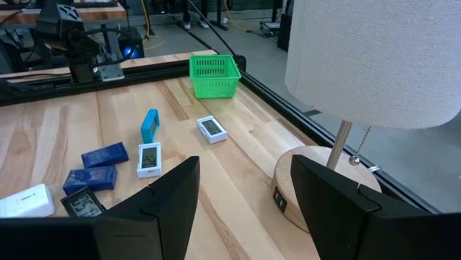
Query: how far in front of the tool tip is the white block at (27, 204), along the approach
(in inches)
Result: 5.0
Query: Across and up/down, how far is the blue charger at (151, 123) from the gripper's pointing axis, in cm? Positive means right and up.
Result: (-14.8, -8.0)
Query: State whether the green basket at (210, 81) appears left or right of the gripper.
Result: left
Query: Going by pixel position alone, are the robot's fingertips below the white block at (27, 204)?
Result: No
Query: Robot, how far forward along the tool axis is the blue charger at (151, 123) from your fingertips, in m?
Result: 0.294
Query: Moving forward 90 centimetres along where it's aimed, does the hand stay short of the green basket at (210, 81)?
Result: No
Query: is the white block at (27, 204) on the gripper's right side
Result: No
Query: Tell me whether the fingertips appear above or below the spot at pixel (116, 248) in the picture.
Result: Above
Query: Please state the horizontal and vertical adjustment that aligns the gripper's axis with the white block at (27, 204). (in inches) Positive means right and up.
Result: (-9.8, -4.9)
